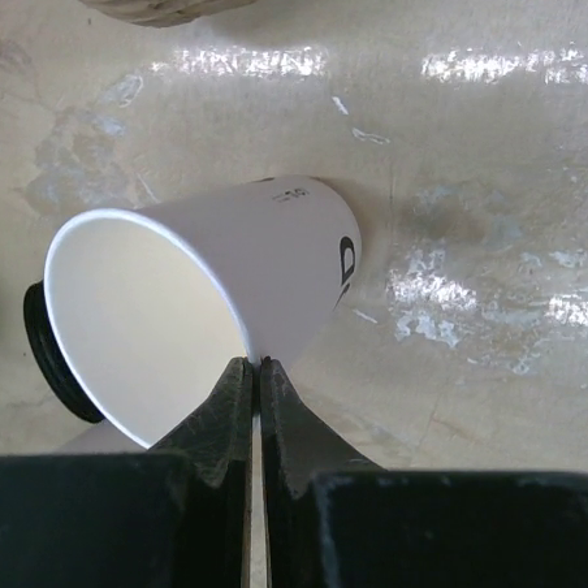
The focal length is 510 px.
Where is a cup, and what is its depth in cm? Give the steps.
Pixel: (167, 290)
Opposite edges: (65, 358), (341, 199)
Size in the image = sqrt((341 - 65)**2 + (358 - 199)**2) = 319 px
Real size ~ 13.2 cm
Depth = focal length * real size / size in the image = 510 * 13.2 / 319 = 21.1 cm
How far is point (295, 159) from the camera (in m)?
0.24
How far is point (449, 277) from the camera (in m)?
0.23
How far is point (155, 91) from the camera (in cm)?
25.8
